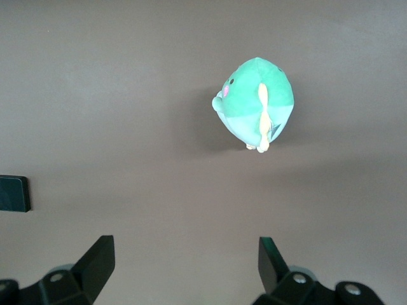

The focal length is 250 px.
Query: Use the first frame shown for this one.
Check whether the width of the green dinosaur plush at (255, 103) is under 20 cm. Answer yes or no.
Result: yes
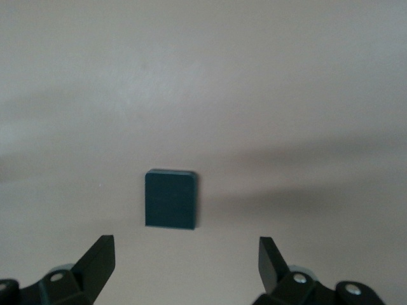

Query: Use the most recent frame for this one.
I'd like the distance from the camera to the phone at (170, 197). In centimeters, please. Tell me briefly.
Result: From the lens, the phone at (170, 197) is about 34.3 cm away.
